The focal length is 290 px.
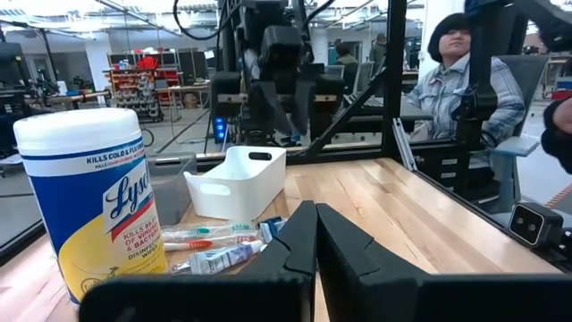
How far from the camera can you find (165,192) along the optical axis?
459 mm

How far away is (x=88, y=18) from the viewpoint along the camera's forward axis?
382.3 cm

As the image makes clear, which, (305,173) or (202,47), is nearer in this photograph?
(305,173)

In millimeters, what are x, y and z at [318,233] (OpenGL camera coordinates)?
(9, -21, -87)

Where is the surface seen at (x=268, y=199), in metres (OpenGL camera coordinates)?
(-0.035, -0.062, -0.507)

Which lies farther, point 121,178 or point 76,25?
point 76,25

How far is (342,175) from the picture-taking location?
0.61 meters

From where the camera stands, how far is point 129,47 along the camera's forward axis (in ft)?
13.00

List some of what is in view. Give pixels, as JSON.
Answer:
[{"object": "person", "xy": [465, 81]}]

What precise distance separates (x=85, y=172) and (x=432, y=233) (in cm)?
40.9

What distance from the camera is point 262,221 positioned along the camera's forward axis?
447 millimetres

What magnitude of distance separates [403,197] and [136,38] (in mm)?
4487

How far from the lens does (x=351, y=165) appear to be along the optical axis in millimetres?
664

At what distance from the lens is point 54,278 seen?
1.158 ft

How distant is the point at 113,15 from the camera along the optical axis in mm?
3850

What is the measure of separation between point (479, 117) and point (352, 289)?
84.5cm

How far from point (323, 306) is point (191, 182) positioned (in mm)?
288

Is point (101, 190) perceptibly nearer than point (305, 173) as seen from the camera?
Yes
